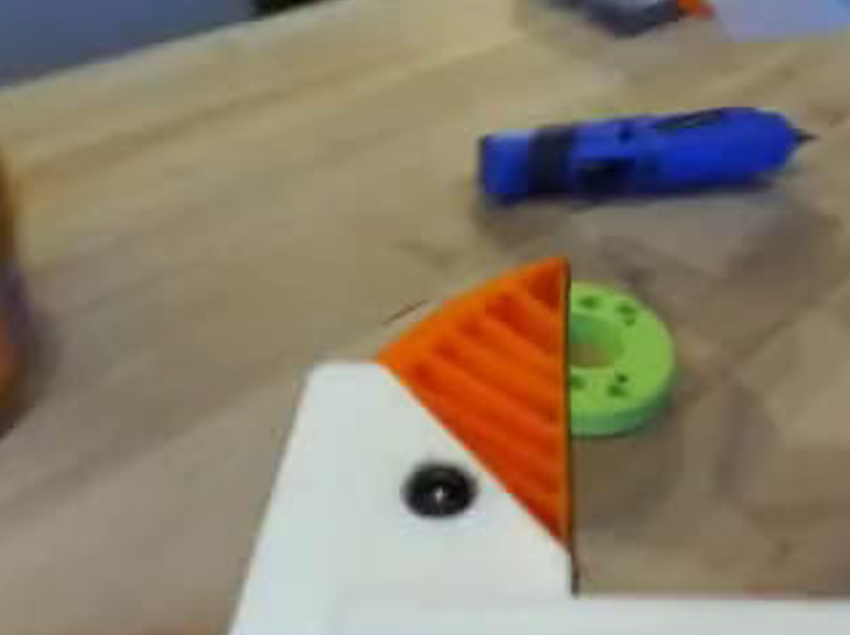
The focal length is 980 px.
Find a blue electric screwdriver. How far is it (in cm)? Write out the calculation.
Position in the image: (717, 148)
Edge pixels: (640, 119), (648, 194)
Apparent size = √((648 − 640)² + (194 − 119)²) = 75 px
Actual size ≈ 4.5 cm
Depth = focal length × actual size ÷ apparent size = 980 × 4.5 ÷ 75 = 58.8 cm
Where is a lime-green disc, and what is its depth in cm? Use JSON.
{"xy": [620, 341], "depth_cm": 46.5}
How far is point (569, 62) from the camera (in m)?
0.728
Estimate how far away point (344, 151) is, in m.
0.594
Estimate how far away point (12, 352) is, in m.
0.385
